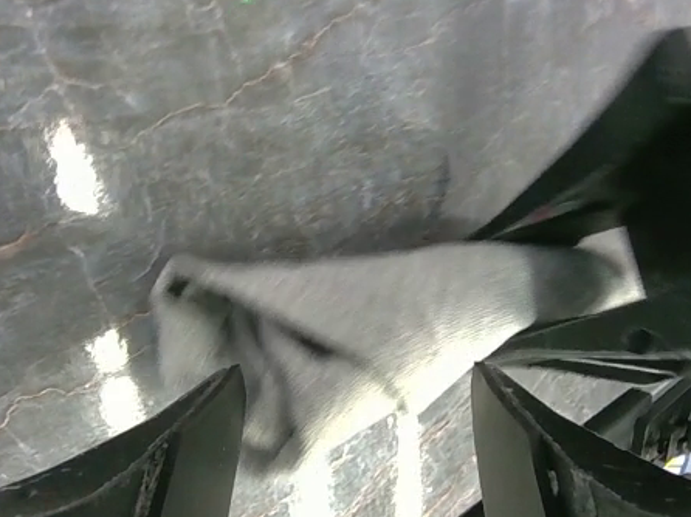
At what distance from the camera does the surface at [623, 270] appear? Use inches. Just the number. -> 8.8
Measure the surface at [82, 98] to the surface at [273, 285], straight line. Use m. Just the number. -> 0.066
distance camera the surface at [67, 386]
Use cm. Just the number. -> 15.8
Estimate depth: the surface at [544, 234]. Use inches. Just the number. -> 8.4
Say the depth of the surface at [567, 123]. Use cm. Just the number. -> 29.2
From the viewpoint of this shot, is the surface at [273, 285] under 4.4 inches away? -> no
